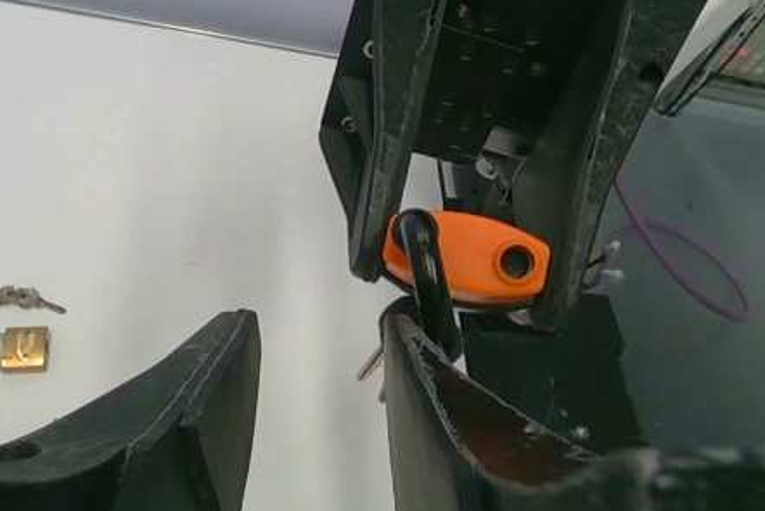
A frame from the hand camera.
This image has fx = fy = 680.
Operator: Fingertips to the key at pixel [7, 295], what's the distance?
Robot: Around 0.387 m to the key at pixel [7, 295].
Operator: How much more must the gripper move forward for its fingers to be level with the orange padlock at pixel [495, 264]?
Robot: About 0.026 m, forward only.
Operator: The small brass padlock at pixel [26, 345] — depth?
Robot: Around 0.435 m.
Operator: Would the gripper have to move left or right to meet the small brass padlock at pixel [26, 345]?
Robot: Should be left.
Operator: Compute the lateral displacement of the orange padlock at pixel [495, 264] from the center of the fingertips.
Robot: 0.044 m to the right, approximately.
